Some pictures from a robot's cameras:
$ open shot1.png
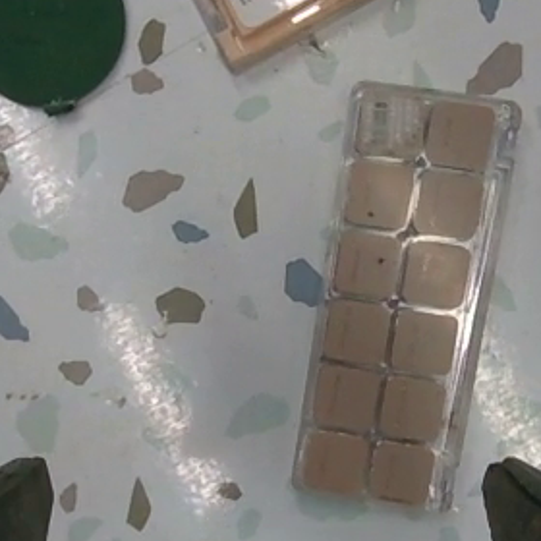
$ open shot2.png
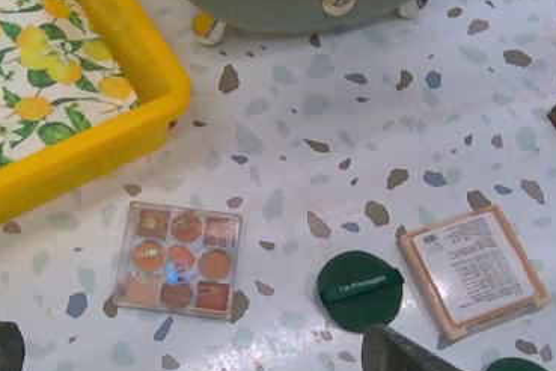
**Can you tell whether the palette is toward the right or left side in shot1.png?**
right

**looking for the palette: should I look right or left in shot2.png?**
left

